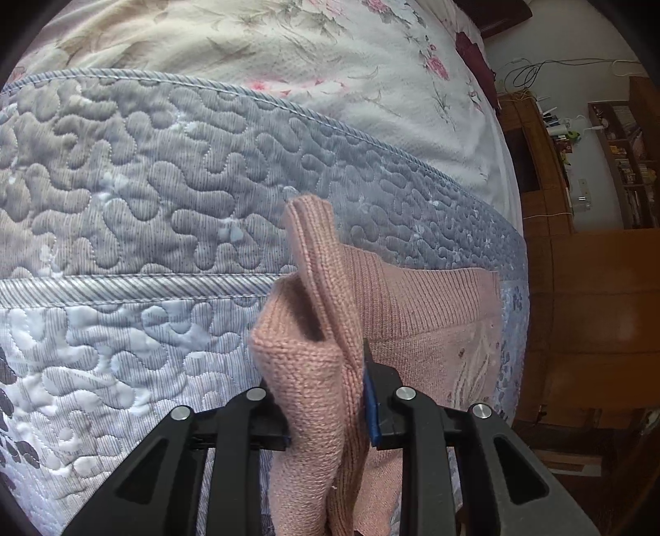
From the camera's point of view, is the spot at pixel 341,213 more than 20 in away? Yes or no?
No.

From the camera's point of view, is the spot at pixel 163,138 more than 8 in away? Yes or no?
No.

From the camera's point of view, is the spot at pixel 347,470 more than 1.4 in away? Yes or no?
Yes.

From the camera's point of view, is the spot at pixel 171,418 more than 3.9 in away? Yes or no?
No.

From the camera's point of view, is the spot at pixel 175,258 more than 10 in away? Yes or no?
No.

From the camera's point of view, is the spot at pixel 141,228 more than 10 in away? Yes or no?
No.

